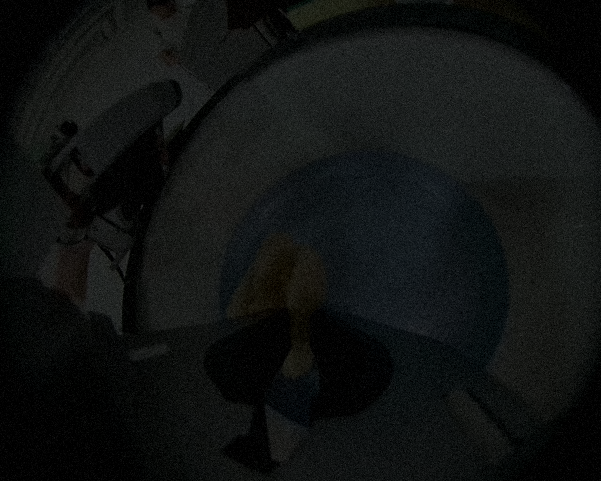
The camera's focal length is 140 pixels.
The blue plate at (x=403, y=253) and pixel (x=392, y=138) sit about twelve centimetres from each other.
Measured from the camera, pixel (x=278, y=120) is eighteen centimetres away.
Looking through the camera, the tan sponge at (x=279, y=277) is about eleven centimetres away.
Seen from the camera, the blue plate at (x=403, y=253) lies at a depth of twelve centimetres.
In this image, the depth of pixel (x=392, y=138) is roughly eleven centimetres.
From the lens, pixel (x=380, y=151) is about thirteen centimetres away.
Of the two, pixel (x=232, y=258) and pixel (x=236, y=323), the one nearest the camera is pixel (x=236, y=323).
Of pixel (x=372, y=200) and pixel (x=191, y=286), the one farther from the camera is pixel (x=191, y=286).
